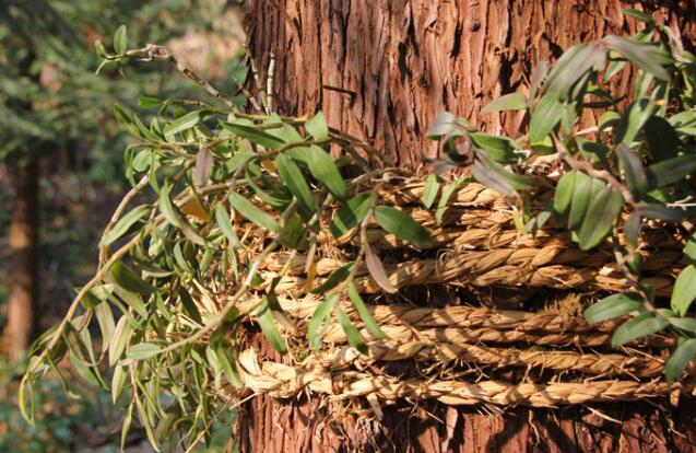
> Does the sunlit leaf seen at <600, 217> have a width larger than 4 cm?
nope
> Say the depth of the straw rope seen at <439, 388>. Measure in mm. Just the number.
954
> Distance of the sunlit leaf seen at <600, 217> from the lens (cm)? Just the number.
82.9
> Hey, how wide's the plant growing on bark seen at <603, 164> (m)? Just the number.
0.177
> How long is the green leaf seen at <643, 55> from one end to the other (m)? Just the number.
0.045
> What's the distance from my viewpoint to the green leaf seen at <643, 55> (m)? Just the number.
0.803
